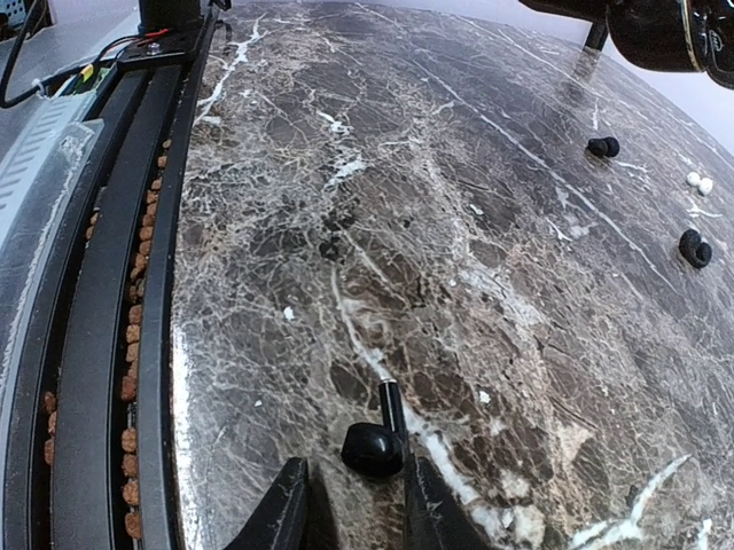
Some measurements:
Input: Please tell me the depth of point (112, 511) as seen from the camera. Measure in cm.
Output: ~8.2 centimeters
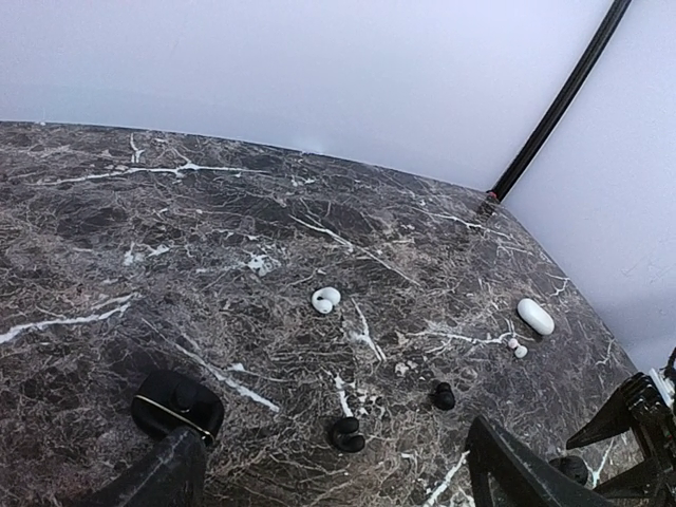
Input: Please tell me the depth of point (111, 283) as seen from the camera. Measure in cm.
Output: ~24.2 centimeters
